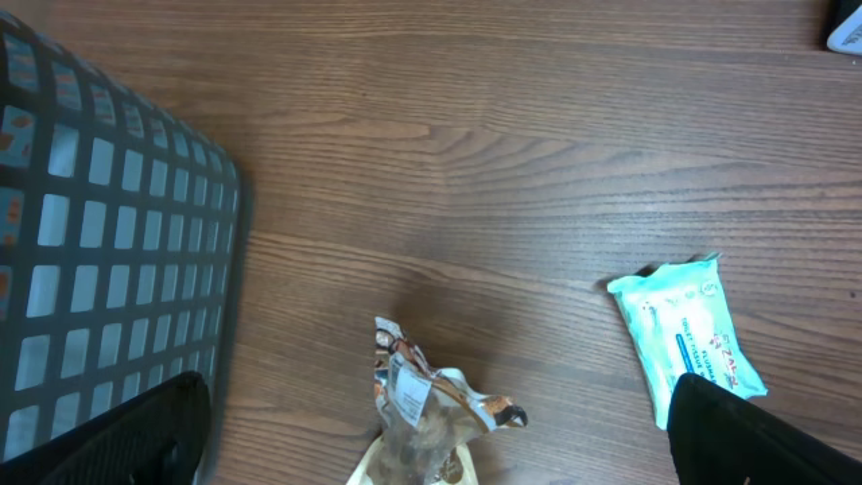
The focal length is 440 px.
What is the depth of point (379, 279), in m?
0.403
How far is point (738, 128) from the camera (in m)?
0.356
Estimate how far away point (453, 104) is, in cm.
40.0
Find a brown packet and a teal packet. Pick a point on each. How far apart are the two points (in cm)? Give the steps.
Brown packet: at (438, 415), depth ≈ 31.2 cm
Teal packet: at (671, 302), depth ≈ 32.5 cm
Offset across the image ≈ 19.1 cm
Depth offset = 32.5 - 31.2 = 1.3 cm
Total distance = √(offset across the image² + depth offset²) = √(19.1² + 1.3²) = 19.1 cm
